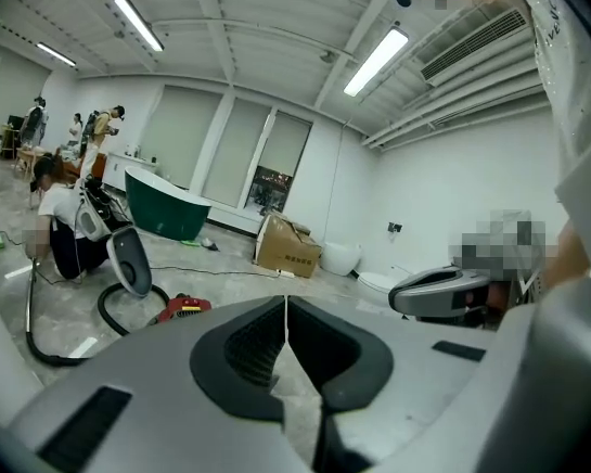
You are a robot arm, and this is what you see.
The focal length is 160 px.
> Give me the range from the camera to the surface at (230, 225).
around 9.6 feet
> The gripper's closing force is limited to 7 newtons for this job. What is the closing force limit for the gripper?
The closing force limit is 7 newtons.
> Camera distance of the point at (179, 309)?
around 1.4 feet
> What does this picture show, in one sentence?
It shows a white-walled indoor space with people, bathroom fixtures and a cardboard box, seen from behind a grey and black gripper.
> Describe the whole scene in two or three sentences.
A wide-angle view shows a bright room with white walls, a grey floor and ceiling lights, with grey and black gripper parts in the foreground. A person crouches on the left near a black hose, and several other people stand farther back. Bathroom fixtures and a cardboard box sit along the walls.
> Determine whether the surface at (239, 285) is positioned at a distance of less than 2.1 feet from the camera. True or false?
false
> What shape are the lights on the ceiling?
The ceiling lights are long, narrow rectangles.
